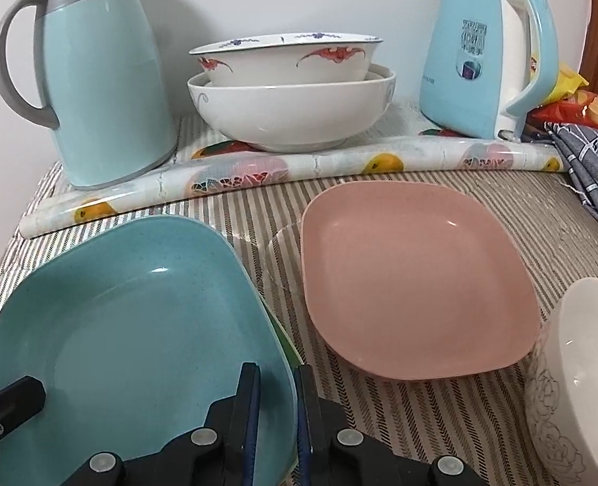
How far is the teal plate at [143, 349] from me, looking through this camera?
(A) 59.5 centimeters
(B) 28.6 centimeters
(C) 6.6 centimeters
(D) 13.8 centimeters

(D) 13.8 centimeters

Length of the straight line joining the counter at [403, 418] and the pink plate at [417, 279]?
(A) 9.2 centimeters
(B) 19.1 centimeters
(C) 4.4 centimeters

(A) 9.2 centimeters

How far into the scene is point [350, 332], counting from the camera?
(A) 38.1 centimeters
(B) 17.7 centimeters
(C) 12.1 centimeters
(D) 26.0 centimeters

(B) 17.7 centimeters

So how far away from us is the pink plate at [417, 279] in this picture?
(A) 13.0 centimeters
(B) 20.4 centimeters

(B) 20.4 centimeters

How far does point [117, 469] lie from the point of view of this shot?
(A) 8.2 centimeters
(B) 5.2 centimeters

(B) 5.2 centimeters

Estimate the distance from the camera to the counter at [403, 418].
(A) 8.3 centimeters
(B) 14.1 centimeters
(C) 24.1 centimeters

(B) 14.1 centimeters

